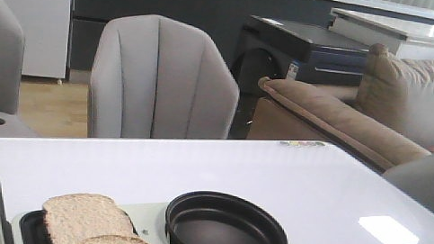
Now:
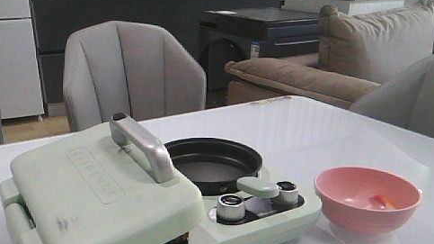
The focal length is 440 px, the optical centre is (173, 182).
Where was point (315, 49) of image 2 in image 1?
[355, 84]
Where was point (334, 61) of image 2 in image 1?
[372, 103]
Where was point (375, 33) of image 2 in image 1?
[420, 83]
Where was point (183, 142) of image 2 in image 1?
[204, 195]
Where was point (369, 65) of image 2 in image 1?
[407, 115]
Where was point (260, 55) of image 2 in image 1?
[297, 77]
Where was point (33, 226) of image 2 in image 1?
out of view
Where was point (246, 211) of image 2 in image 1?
out of view
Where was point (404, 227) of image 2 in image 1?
out of view
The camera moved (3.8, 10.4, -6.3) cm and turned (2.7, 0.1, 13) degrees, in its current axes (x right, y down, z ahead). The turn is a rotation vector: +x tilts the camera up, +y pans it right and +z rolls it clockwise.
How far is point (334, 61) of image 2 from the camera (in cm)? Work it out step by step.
In image 1: (372, 103)
Lens distortion: small
Without the rotation = (372, 103) rotated by (-2.7, -0.1, -13) degrees = (349, 82)
Shift in y = 82 − 61 = 21 px
Pixels from centre = 82 − 182 = -100 px
Depth = (focal length × move down − pixels from centre × move ahead) ÷ shift = (440 × 10.4 − (-100) × (-6.3)) ÷ 21 = (4576 − 630) ÷ 21 = 3946 ÷ 21 = 187.9 cm
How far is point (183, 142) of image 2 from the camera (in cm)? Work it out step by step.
In image 1: (204, 195)
Lens distortion: small
Without the rotation = (204, 195) rotated by (-2.7, -0.1, -13) degrees = (208, 208)
Shift in y = 208 − 142 = 66 px
Pixels from centre = 208 − 182 = 26 px
Depth = (focal length × move down − pixels from centre × move ahead) ÷ shift = (440 × 10.4 − 26 × (-6.3)) ÷ 66 = (4576 − (-163.8)) ÷ 66 = 4739.8 ÷ 66 = 71.8 cm
